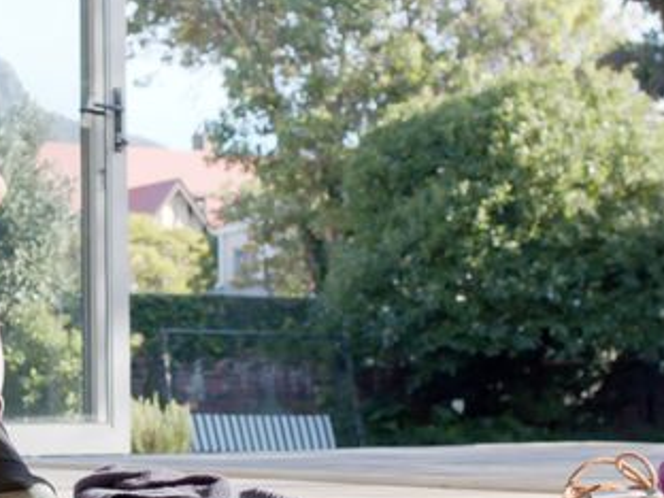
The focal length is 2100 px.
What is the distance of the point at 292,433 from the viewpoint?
11942mm

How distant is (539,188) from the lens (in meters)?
11.7

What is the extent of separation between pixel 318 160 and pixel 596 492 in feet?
32.4

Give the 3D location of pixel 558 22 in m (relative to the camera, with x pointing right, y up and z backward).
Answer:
(1.46, 1.46, -13.78)

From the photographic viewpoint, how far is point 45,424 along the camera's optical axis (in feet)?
17.4

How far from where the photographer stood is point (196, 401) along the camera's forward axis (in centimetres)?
1189

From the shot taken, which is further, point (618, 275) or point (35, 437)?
point (618, 275)

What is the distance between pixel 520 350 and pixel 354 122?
234 cm

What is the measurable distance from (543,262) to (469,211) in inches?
19.9

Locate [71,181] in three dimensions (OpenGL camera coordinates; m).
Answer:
(-0.67, 0.17, -5.38)

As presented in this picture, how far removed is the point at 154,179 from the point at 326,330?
280 cm

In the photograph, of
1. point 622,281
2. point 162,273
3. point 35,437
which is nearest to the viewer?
point 35,437

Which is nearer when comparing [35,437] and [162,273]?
[35,437]

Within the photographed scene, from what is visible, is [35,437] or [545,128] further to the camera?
[545,128]

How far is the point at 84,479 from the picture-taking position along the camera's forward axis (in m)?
3.21

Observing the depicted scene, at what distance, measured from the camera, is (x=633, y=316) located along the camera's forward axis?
38.3 ft

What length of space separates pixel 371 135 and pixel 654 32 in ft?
7.36

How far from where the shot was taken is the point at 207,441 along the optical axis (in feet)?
38.6

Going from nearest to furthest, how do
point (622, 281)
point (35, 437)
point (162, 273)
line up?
point (35, 437), point (622, 281), point (162, 273)

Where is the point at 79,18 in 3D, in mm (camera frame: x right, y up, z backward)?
(-651, 596, -5406)

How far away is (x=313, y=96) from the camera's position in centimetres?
1348

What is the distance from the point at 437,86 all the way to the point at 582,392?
2.53 meters

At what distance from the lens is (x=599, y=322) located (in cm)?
1166
